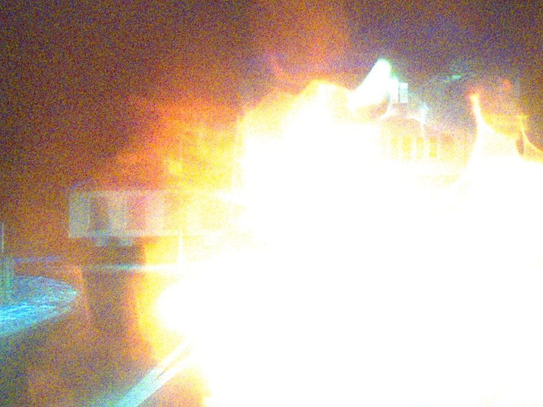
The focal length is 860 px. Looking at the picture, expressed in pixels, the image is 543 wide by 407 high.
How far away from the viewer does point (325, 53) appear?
5263 centimetres

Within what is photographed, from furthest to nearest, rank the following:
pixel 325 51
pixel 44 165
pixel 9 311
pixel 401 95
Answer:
pixel 44 165 > pixel 325 51 > pixel 401 95 > pixel 9 311

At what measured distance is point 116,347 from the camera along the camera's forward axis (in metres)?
11.7

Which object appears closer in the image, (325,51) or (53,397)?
(53,397)

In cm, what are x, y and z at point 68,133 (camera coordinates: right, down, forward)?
(-1592, -521, 6947)

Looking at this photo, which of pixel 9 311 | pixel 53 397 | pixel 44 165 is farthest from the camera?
pixel 44 165

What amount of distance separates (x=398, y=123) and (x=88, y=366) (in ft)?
133

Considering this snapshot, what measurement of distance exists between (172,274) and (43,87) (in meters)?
40.2

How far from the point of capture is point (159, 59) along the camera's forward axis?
77.2 metres

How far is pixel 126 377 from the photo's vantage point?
9.18 metres

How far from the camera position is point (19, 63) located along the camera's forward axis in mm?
76557

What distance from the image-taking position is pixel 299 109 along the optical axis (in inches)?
1987

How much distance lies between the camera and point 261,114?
5096cm

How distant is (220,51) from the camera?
76.6 meters

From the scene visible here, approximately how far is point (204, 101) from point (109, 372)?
66.4 m

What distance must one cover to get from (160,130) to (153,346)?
174 ft

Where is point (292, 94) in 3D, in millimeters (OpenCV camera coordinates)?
(1281, -6114, 50674)

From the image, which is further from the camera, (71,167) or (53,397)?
(71,167)

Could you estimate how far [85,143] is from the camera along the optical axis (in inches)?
2737

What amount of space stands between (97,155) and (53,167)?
3409 mm

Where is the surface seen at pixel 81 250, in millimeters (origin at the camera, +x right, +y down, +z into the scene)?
(-10926, 2576, 50557)

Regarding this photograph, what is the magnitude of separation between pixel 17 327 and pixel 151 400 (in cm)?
689

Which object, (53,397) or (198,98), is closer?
(53,397)
